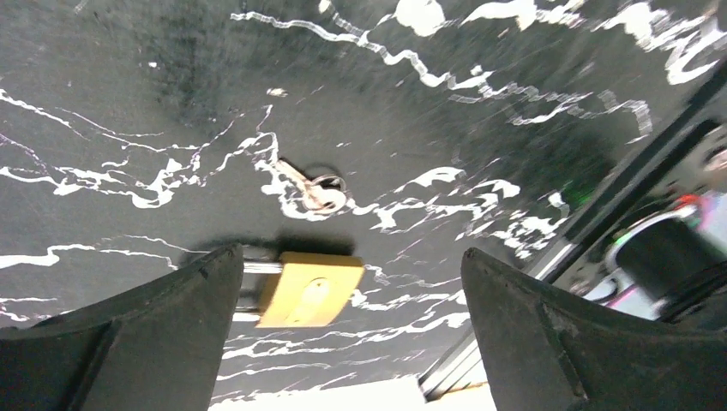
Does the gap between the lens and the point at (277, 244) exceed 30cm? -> No.
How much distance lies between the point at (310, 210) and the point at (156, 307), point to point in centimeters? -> Approximately 11.6cm.
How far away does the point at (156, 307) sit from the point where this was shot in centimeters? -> Approximately 8.6cm.
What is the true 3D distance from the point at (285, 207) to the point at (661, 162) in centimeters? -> Approximately 27.9cm.
